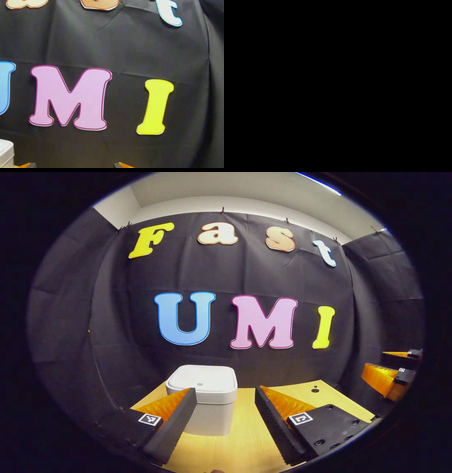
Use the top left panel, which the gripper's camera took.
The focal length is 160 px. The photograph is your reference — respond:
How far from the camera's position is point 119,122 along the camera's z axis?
28.39 inches

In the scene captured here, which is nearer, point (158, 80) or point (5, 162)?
point (5, 162)

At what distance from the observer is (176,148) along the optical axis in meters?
0.792

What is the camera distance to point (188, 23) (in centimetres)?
85.6

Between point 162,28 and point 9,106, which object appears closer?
point 9,106

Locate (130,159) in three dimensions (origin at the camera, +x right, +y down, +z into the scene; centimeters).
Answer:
(11.5, 43.3, 74.9)

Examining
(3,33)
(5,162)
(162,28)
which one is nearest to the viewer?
(5,162)

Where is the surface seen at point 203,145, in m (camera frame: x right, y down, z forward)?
(0.596, 0.392, 0.807)

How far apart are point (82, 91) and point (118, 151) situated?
1.262ft

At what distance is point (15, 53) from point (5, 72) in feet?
0.366

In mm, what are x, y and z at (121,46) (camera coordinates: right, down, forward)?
(50, -198, 732)

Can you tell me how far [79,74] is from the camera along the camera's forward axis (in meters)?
0.676

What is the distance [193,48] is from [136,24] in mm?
373

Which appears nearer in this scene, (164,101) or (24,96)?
(24,96)

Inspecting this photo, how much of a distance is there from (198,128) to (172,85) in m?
0.347

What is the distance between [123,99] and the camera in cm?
71.7

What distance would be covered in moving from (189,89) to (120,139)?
0.471 meters

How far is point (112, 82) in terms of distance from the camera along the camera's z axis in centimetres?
70.5

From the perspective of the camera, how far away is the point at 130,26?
75.6 centimetres

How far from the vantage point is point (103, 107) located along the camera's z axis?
0.700 m

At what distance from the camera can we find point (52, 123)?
0.661 meters

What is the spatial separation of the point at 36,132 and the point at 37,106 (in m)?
0.151

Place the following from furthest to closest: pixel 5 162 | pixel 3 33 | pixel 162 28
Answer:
pixel 162 28 → pixel 3 33 → pixel 5 162
